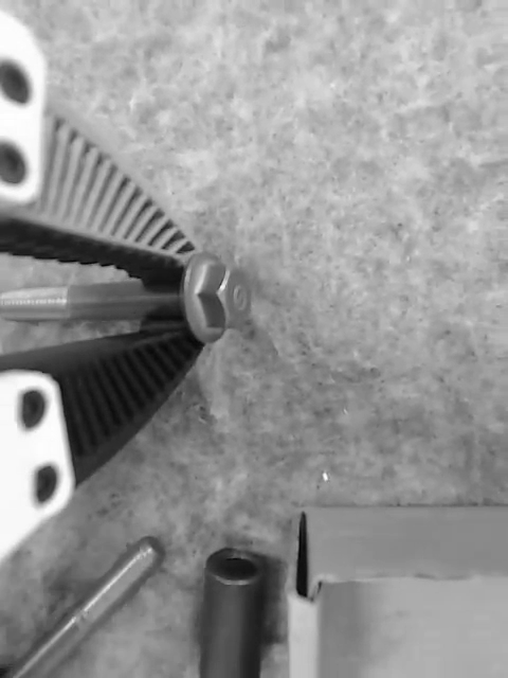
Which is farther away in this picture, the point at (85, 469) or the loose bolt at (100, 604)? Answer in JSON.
{"answer": "loose bolt at (100, 604)"}

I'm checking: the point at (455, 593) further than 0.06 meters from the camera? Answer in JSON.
{"answer": true}

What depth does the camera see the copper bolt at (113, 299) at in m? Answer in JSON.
{"answer_m": 0.119}

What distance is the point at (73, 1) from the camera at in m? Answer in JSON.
{"answer_m": 0.130}

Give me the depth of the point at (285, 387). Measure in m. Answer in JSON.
{"answer_m": 0.136}

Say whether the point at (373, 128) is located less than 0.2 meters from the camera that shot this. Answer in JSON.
{"answer": true}

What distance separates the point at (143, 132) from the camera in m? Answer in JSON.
{"answer_m": 0.132}

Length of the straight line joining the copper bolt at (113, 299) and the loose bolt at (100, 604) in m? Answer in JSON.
{"answer_m": 0.087}

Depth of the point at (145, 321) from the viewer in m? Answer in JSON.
{"answer_m": 0.119}

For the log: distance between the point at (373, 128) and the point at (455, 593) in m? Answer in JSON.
{"answer_m": 0.134}

